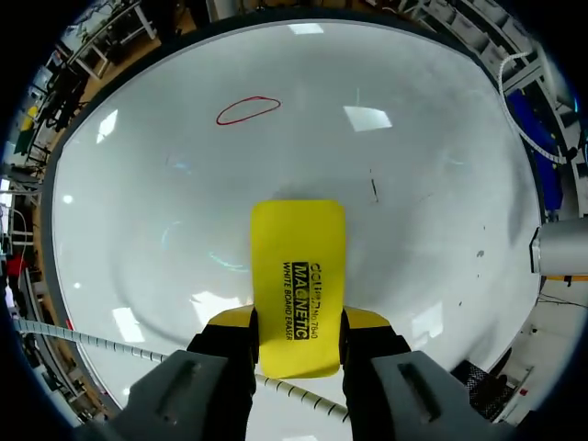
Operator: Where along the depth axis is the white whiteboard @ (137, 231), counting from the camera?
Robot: 11.9 cm
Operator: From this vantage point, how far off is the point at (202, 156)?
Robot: 12.5 cm
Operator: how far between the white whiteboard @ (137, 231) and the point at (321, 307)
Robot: 15.1 cm
